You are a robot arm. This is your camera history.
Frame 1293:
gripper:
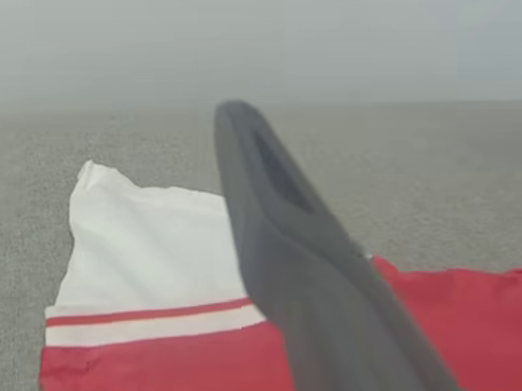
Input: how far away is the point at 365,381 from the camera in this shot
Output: 0.070 m
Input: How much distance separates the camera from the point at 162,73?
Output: 0.680 m
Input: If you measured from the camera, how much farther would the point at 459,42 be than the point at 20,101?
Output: 0.150 m
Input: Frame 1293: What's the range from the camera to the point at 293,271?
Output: 0.083 m
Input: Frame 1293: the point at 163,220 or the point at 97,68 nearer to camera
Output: The point at 163,220
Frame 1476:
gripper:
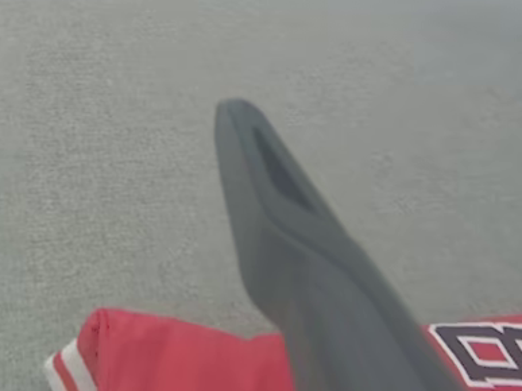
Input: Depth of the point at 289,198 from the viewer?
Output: 0.090 m
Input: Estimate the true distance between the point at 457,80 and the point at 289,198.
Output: 0.395 m
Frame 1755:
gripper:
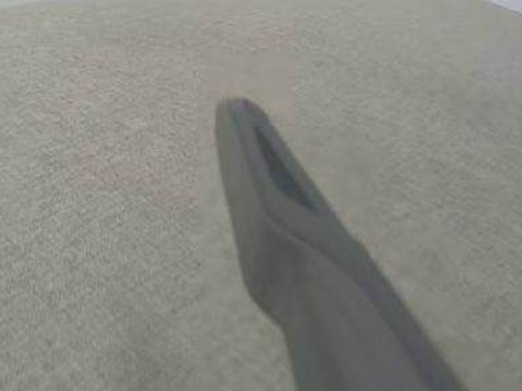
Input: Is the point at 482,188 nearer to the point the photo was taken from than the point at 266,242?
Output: Nope
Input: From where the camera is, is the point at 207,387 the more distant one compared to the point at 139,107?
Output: Nope
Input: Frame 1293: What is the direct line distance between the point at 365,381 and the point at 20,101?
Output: 0.634 m
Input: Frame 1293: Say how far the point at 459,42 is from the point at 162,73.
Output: 0.343 m
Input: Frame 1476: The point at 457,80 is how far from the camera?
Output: 0.459 m
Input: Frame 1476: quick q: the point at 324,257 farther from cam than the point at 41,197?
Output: Nope
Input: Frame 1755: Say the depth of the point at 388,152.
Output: 0.291 m
